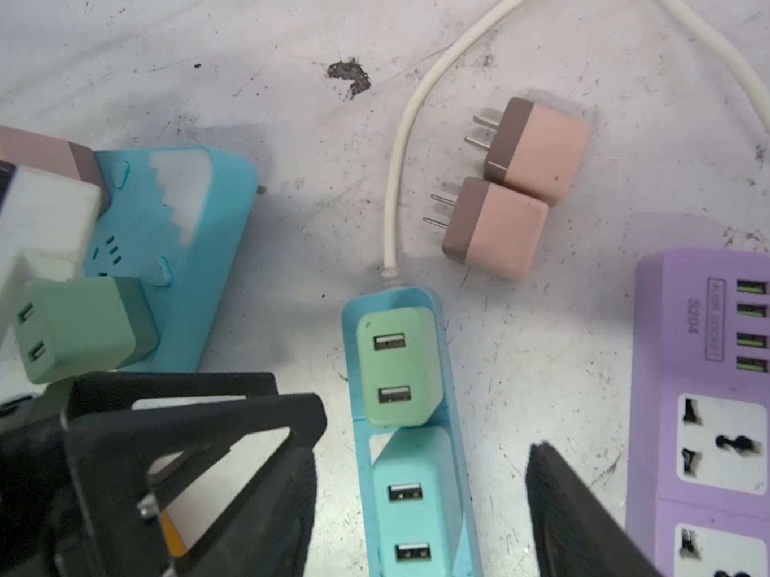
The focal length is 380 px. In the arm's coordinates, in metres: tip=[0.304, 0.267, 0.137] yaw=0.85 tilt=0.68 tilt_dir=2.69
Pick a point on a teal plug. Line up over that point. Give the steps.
Teal plug: at (413, 520)
Where the gripper would land: (452, 398)
Gap right in the image ≈ -0.010 m
Gap up in the image ≈ -0.031 m
Image right, in the arm's axes = (cos(yaw), sin(yaw)) = (cos(0.85), sin(0.85)) = (0.660, 0.751)
Image up, in the arm's axes = (-sin(yaw), cos(yaw)) = (-0.751, 0.660)
Move = gap right × image right + gap up × image up = -0.010 × (0.660, 0.751) + (-0.031) × (-0.751, 0.660) = (0.017, -0.028) m
Target = tip + move = (0.304, 0.267) + (0.017, -0.028) = (0.321, 0.239) m
Length of the move = √(0.017² + (-0.028)²) = 0.033 m
Lined up before the move (within 0.02 m)? 0.033 ≥ 0.02, so no
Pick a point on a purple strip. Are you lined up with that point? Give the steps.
Purple strip: at (709, 390)
Where the gripper would land: (452, 398)
Gap right in the image ≈ 0.112 m
Gap up in the image ≈ 0.005 m
Image right, in the arm's axes = (cos(yaw), sin(yaw)) = (cos(0.85), sin(0.85)) = (0.660, 0.751)
Image up, in the arm's axes = (-sin(yaw), cos(yaw)) = (-0.751, 0.660)
Move = gap right × image right + gap up × image up = 0.112 × (0.660, 0.751) + 0.005 × (-0.751, 0.660) = (0.070, 0.087) m
Target = tip + move = (0.304, 0.267) + (0.070, 0.087) = (0.374, 0.354) m
Length of the move = √(0.070² + 0.087²) = 0.112 m
Lined up (within 0.02 m)? 0.112 ≥ 0.02, so no
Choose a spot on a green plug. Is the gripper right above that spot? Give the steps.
Green plug: at (397, 368)
Where the gripper would land: (452, 398)
Gap right in the image ≈ -0.015 m
Gap up in the image ≈ 0.017 m
Image right, in the arm's axes = (cos(yaw), sin(yaw)) = (cos(0.85), sin(0.85)) = (0.660, 0.751)
Image up, in the arm's axes = (-sin(yaw), cos(yaw)) = (-0.751, 0.660)
Move = gap right × image right + gap up × image up = -0.015 × (0.660, 0.751) + 0.017 × (-0.751, 0.660) = (-0.023, 0.000) m
Target = tip + move = (0.304, 0.267) + (-0.023, 0.000) = (0.281, 0.267) m
Length of the move = √((-0.023)² + 0.000²) = 0.023 m
Lined up (within 0.02 m)? 0.023 ≥ 0.02, so no
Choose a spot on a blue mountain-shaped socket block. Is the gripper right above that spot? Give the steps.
Blue mountain-shaped socket block: at (168, 249)
Where the gripper would land: (452, 398)
Gap right in the image ≈ -0.150 m
Gap up in the image ≈ 0.069 m
Image right, in the arm's axes = (cos(yaw), sin(yaw)) = (cos(0.85), sin(0.85)) = (0.660, 0.751)
Image up, in the arm's axes = (-sin(yaw), cos(yaw)) = (-0.751, 0.660)
Move = gap right × image right + gap up × image up = -0.150 × (0.660, 0.751) + 0.069 × (-0.751, 0.660) = (-0.151, -0.067) m
Target = tip + move = (0.304, 0.267) + (-0.151, -0.067) = (0.153, 0.200) m
Length of the move = √((-0.151)² + (-0.067)²) = 0.165 m
Lined up (within 0.02 m)? 0.165 ≥ 0.02, so no
